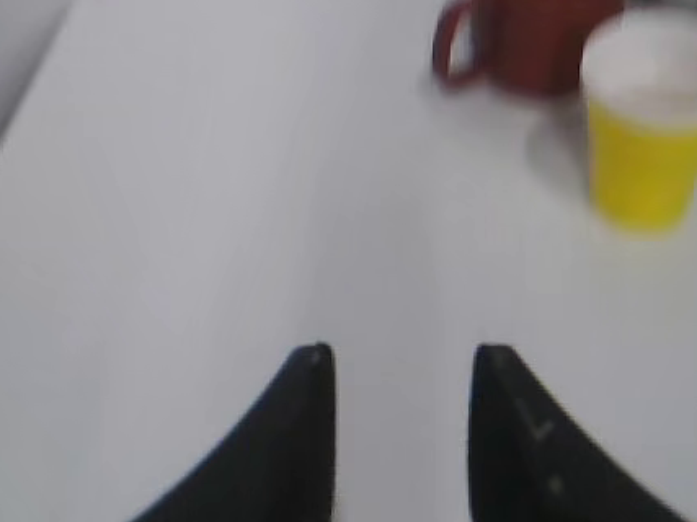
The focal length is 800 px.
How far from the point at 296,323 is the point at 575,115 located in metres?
0.210

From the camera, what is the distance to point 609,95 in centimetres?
37.2

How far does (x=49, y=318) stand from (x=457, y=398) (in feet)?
0.671

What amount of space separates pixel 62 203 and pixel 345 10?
0.782ft

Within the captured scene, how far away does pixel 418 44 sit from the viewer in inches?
20.73

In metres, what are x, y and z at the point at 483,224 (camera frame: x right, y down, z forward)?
(0.071, -0.019, 0.416)

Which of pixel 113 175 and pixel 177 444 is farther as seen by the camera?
pixel 113 175

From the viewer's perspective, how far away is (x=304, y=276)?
40.7cm

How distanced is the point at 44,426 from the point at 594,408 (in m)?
0.238

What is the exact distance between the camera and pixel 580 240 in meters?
0.402

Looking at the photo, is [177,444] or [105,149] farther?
[105,149]

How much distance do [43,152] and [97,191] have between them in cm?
5.6

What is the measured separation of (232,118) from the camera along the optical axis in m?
0.496

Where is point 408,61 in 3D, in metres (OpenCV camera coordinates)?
(0.040, -0.131, 0.517)

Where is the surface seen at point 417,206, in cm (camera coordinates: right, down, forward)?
(3.7, -2.9, 43.0)

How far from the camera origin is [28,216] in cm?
45.8

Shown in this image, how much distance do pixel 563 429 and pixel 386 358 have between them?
27.8cm

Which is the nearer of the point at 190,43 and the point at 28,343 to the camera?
the point at 28,343

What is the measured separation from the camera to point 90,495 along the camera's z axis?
345 mm

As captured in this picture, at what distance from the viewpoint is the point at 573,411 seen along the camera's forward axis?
34.3cm

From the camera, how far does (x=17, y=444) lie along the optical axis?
365 millimetres
